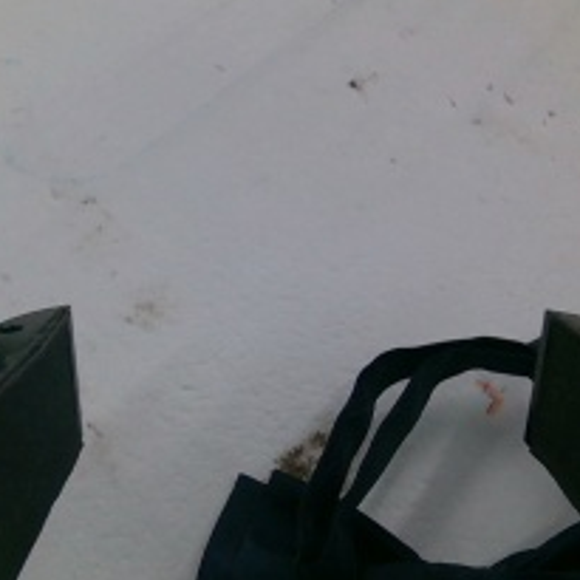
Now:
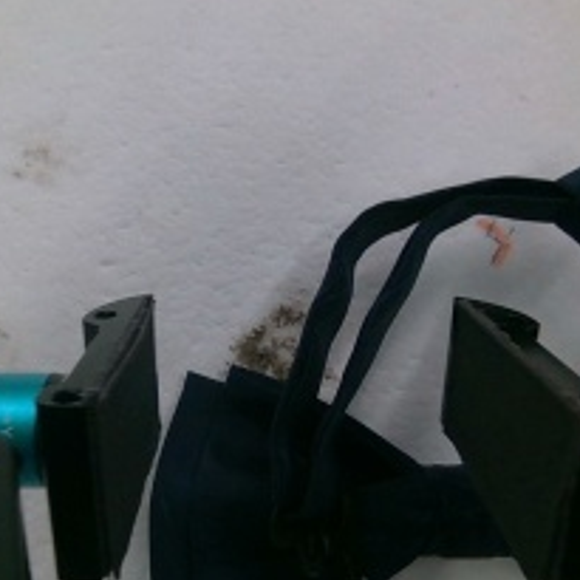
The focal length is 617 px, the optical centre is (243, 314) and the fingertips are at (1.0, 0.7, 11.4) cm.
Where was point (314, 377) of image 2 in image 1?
[335, 471]
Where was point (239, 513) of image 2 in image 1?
out of view
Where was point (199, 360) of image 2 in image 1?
[249, 468]
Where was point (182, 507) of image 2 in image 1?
out of view
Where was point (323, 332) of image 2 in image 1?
[344, 438]
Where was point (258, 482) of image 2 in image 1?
[288, 557]
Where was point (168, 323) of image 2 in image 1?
[226, 437]
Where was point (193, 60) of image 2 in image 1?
[266, 253]
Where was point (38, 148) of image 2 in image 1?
[146, 303]
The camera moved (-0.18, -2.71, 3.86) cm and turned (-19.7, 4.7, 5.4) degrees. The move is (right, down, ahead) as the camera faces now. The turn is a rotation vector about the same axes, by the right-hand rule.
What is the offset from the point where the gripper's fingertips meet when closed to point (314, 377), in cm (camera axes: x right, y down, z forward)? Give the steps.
Same point in image 1: (335, 471)
Lens distortion: small
Corrected for the turn = (335, 471) rotated by (19.7, -4.7, -5.4) degrees = (286, 249)
Parallax in y = 249 - 377 = -128 px
Pixels from centre = 249 - 314 = -65 px
Depth = (focal length * move down - pixels from centre * move ahead) / parallax = (617 * (-2.71) - (-65) * 3.86) / (-128) = (-1672.07 - (-250.9)) / (-128) = -1421.17 / (-128) = 11.1 cm
Right of the camera = (x - centre x) * depth / focal length = (314 - 243) * 11.1 / 617 = 1.3 cm
Down from the camera = (y - centre y) * depth / focal length = (377 - 314) * 11.1 / 617 = 1.1 cm
From the fingertips = (right, down, depth) - fingertips = (1.3, 1.1, 11.1) - (1.0, 0.7, 11.4) = (0.3, 0.4, -0.3) cm
Between the fingers? yes
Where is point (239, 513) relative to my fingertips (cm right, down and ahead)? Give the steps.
Same point in image 1: out of view, so can't triangulate
Estimated depth: about 11.9 cm
Right of the camera = (x - centre x) * depth / focal length = (239 - 243) * 11.9 / 617 = -0.1 cm
Down from the camera = (y - centre y) * depth / focal length = (513 - 314) * 11.9 / 617 = 3.8 cm
From the fingertips = (right, down, depth) - fingertips = (-0.1, 3.8, 11.9) - (1.0, 0.7, 11.4) = (-1.1, 3.1, 0.5) cm
Between the fingers? no
